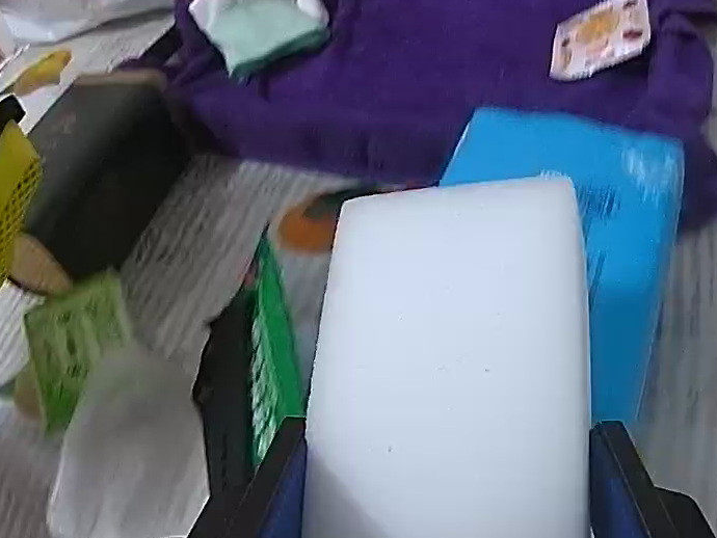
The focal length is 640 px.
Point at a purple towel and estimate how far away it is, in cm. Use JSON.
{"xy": [448, 31], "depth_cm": 39.4}
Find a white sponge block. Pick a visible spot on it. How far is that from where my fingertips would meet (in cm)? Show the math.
Where the fingertips would meet: pixel (458, 447), depth ≈ 12.9 cm
White sponge block: pixel (448, 410), depth ≈ 10.4 cm
Ahead = object depth - fingertip depth = 10.4 - 12.9 = -2.5 cm
Right of the fingertips ≈ -0.2 cm
Down from the fingertips ≈ -1.4 cm
Distance = √(ahead² + right² + down²) = √((-2.5)² + (-0.2)² + (-1.4)²) = 2.9 cm
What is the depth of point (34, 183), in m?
0.213
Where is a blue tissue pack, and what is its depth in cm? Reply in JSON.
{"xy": [627, 177], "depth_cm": 22.1}
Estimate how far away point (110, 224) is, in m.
0.293
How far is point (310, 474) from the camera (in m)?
0.104
